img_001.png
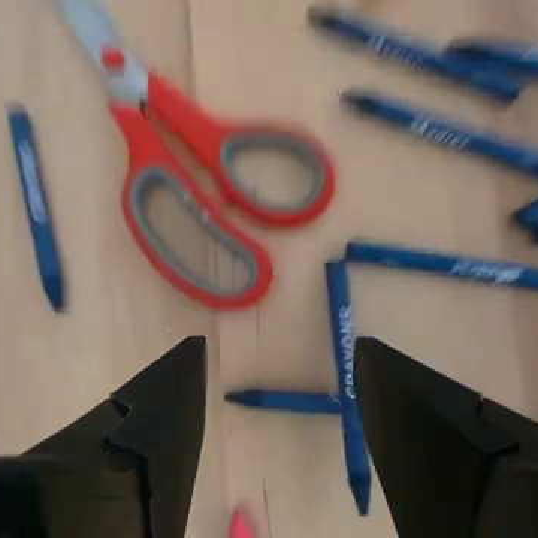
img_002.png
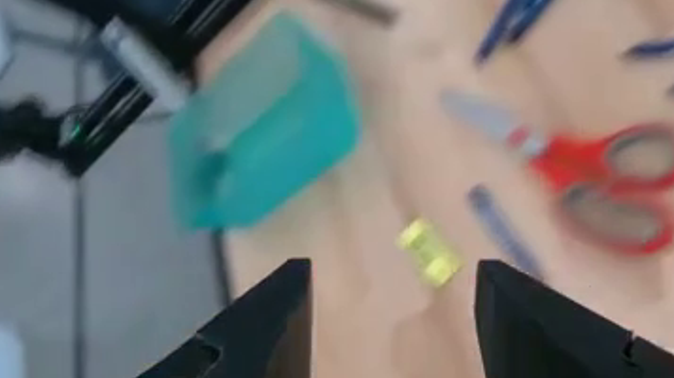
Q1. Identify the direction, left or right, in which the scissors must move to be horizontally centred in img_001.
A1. right

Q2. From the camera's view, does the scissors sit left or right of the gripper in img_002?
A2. right

